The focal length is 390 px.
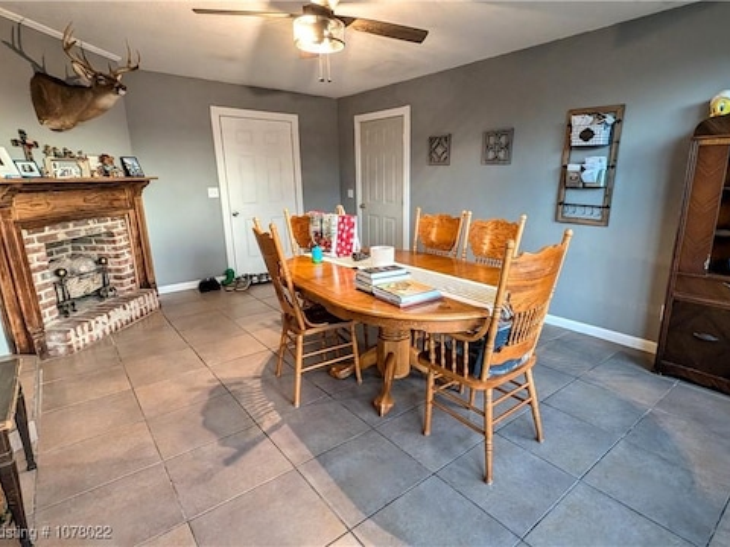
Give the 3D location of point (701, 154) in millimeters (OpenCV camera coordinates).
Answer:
(1926, -681, 2072)

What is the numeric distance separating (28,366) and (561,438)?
3.37 meters

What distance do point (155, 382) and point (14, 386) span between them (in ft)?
3.59

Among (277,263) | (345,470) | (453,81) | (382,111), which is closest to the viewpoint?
(345,470)

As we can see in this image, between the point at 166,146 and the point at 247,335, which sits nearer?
the point at 247,335

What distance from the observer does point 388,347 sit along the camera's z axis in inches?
90.7

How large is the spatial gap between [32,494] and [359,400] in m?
1.46

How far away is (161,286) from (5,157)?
1954mm

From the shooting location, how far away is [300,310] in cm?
228

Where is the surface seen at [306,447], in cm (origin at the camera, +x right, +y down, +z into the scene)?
(-27, 85, 195)

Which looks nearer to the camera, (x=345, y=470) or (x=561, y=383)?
(x=345, y=470)

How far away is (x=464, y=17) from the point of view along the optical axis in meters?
2.62

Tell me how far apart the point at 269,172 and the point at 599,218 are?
3810mm

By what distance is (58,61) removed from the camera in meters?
3.27

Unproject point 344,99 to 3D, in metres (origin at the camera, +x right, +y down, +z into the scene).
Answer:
(-0.24, -2.32, 5.30)

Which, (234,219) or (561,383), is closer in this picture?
(561,383)

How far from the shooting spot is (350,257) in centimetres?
273

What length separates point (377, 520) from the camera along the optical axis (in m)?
1.51

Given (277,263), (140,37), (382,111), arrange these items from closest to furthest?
(277,263), (140,37), (382,111)

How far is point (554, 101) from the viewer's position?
3042mm

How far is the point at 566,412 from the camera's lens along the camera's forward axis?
82.3 inches

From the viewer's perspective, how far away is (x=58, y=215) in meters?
3.26

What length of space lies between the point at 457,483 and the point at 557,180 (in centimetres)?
252
